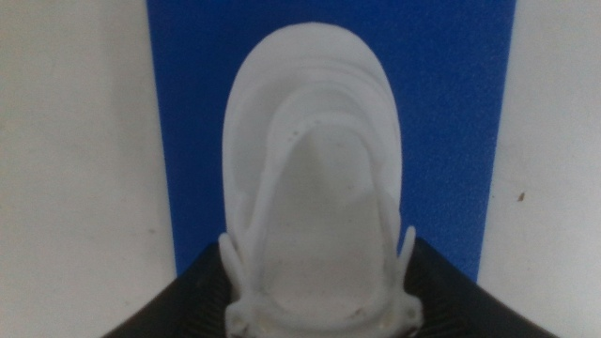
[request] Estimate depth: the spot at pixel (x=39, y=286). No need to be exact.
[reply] ~6 inches
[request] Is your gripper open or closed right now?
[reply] At least partly open
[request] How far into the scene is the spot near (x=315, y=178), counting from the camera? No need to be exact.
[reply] ~5 inches
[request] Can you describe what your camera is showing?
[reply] A smooth, rounded white object is in front of a flat blue rectangle on a pale surface, with dark shapes at the bottom edge.
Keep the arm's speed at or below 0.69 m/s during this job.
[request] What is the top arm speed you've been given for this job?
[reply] 0.69 m/s
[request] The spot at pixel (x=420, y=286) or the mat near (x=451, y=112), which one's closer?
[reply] The spot at pixel (x=420, y=286)
